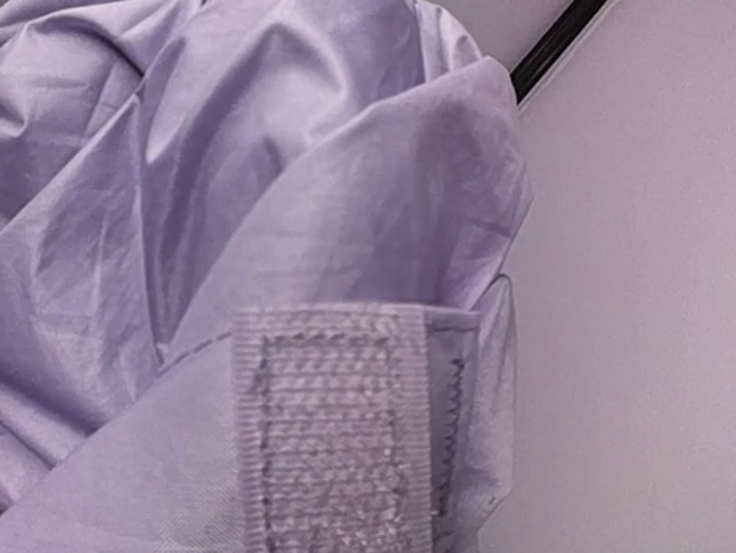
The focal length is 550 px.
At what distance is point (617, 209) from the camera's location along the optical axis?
651mm

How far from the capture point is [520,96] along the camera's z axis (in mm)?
814

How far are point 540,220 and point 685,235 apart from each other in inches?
8.39

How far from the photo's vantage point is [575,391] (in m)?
0.62

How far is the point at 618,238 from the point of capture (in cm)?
63.8

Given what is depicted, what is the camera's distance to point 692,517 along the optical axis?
0.47m

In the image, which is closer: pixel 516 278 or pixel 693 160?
pixel 693 160

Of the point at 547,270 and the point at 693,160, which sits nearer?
the point at 693,160

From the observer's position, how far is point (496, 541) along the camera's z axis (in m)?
0.62

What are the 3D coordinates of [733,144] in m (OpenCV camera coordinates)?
(0.446, -0.154, 0.548)

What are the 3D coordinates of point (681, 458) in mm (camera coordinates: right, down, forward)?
(338, 194, 500)

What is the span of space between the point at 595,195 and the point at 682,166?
12.7cm

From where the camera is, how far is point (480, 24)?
73.4cm

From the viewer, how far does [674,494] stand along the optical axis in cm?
49.0

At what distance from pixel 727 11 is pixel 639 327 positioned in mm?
454

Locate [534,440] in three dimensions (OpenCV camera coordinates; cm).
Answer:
(20.7, 20.1, 63.4)

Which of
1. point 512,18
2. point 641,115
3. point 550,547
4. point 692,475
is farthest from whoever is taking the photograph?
point 512,18

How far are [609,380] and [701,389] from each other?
0.11m

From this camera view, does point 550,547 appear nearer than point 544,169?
Yes

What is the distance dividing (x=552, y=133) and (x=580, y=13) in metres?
0.21

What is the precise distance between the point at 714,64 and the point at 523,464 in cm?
57.2

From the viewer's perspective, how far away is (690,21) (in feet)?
2.04

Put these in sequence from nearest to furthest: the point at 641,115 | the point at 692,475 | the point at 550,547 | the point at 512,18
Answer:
the point at 692,475, the point at 550,547, the point at 641,115, the point at 512,18
